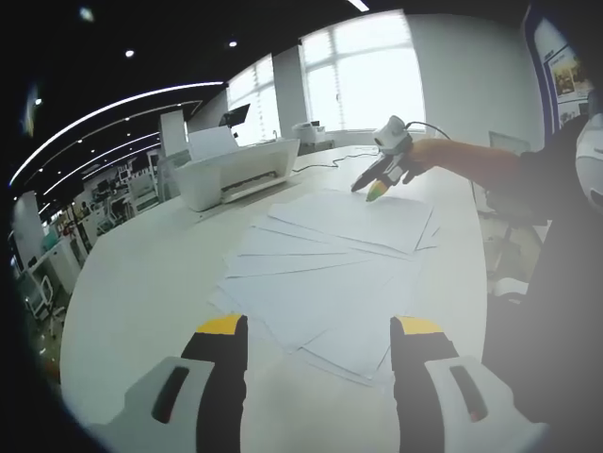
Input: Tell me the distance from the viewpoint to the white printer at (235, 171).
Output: 56.8 centimetres
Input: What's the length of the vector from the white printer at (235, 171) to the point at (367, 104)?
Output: 231.4 centimetres
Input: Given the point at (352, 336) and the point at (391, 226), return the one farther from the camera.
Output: The point at (391, 226)
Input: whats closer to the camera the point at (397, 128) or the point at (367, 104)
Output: The point at (397, 128)
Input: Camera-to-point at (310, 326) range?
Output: 16.2 centimetres
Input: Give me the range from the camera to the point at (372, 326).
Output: 15.3 centimetres
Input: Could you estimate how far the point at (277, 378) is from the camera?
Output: 11.6 centimetres
